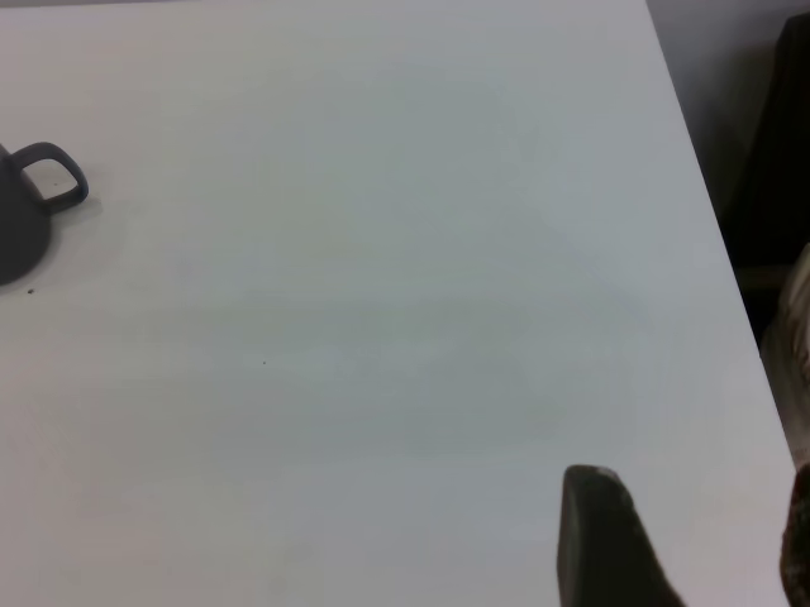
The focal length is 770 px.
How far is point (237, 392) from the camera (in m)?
0.52
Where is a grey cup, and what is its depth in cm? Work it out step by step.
Location: (19, 214)
Edges: (44, 142), (44, 257)
Span in pixels = 257 - 142 = 115 px
Physical span: about 8.4 cm
Depth = focal length * physical span / span in pixels = 770 * 8.4 / 115 = 56.2 cm
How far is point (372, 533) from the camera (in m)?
0.46
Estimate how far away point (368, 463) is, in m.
0.49
